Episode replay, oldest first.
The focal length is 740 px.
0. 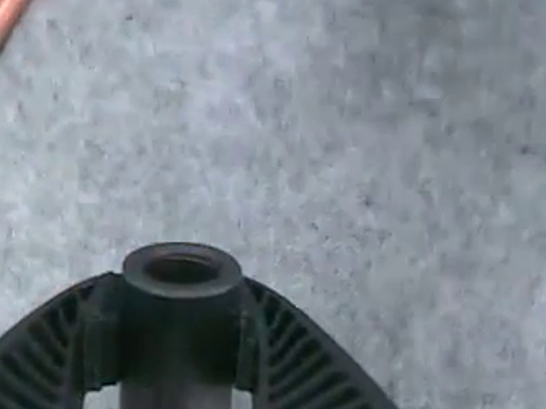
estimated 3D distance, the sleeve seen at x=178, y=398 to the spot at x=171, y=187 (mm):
140
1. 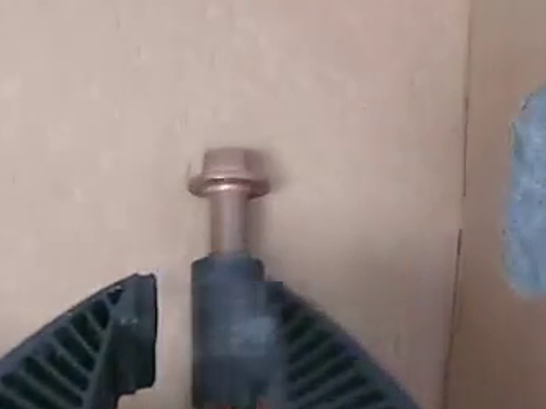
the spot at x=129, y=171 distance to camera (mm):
194
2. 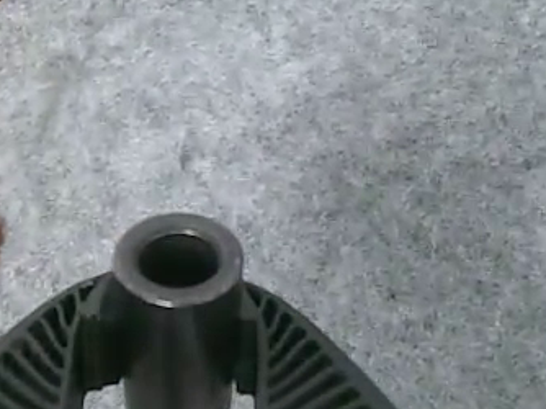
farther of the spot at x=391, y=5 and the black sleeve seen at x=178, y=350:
spot at x=391, y=5
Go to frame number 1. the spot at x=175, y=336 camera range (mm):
183
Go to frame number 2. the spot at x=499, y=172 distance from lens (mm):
231
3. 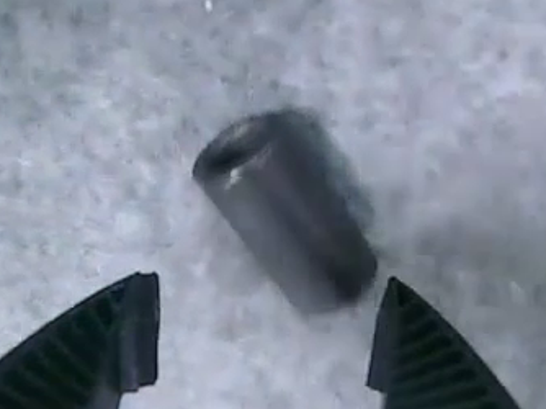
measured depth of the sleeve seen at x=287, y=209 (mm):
121
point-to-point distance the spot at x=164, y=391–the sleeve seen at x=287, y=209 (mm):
73
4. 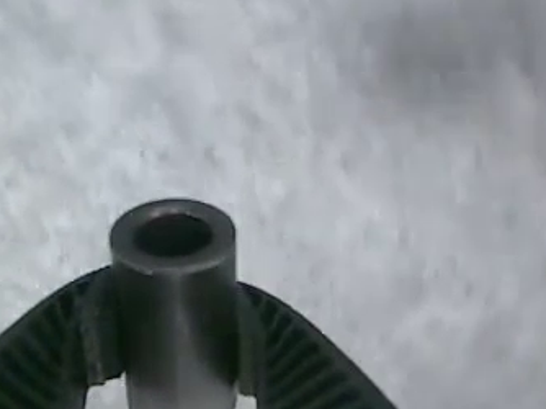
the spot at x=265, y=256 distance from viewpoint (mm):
213
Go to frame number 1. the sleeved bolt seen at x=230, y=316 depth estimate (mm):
167
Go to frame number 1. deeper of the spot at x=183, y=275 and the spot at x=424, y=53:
spot at x=424, y=53
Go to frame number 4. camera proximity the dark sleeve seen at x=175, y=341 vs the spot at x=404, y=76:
dark sleeve seen at x=175, y=341
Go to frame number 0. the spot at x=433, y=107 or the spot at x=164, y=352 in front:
spot at x=164, y=352
